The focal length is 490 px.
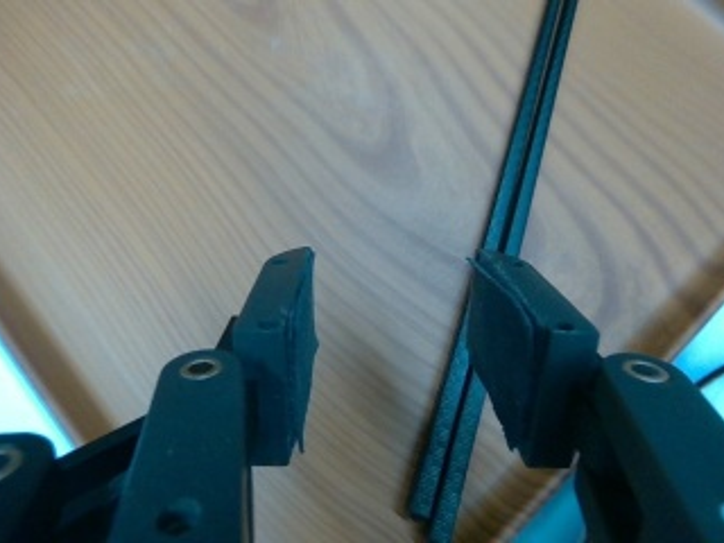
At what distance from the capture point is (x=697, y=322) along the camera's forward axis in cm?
14.7

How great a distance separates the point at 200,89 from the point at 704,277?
17.2 cm

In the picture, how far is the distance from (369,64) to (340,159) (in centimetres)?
3.8

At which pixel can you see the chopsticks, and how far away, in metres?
(532, 145), 0.164 metres

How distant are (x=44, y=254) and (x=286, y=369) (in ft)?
0.35

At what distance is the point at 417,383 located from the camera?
5.50 inches

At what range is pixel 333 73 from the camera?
165mm

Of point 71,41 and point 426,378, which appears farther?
point 71,41

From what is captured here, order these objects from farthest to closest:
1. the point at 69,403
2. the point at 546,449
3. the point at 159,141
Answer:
the point at 159,141 → the point at 69,403 → the point at 546,449

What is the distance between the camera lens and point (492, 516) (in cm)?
12.9

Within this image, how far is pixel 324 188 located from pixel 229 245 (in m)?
0.03

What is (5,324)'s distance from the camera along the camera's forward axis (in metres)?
0.13

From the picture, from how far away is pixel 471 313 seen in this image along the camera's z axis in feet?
0.33

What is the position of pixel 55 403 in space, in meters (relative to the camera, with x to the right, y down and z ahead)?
(-0.081, 0.035, 0.127)

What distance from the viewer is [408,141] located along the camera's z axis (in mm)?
161

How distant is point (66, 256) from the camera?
141 mm

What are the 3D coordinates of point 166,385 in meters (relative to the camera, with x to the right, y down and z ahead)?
(-0.026, 0.015, 0.065)

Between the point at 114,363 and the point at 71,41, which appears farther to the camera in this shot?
the point at 71,41
